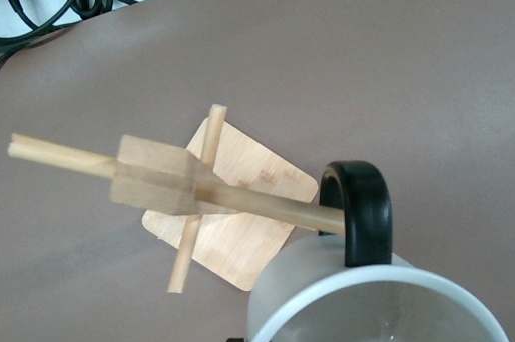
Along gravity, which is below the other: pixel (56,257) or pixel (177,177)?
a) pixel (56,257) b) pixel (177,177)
a
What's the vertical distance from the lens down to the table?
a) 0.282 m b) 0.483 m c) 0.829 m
b
